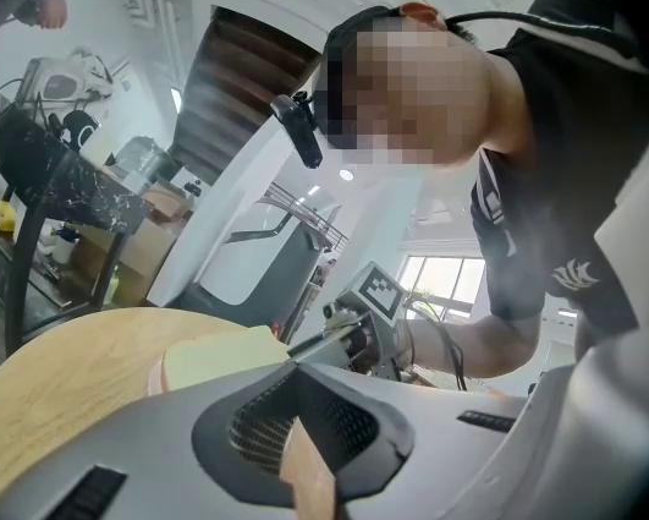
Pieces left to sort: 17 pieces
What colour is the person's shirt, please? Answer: Mostly black
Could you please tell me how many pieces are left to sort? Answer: 17 pieces
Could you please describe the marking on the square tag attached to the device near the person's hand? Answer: A black-and-white blocky pattern
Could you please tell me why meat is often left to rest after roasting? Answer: Resting helps the meat keep more of its juices when it is sliced.
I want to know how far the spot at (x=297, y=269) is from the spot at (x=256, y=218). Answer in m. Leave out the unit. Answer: 0.435
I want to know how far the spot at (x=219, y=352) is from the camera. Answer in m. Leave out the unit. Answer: 0.159
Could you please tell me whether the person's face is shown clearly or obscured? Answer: The person's face is obscured by pixelation.
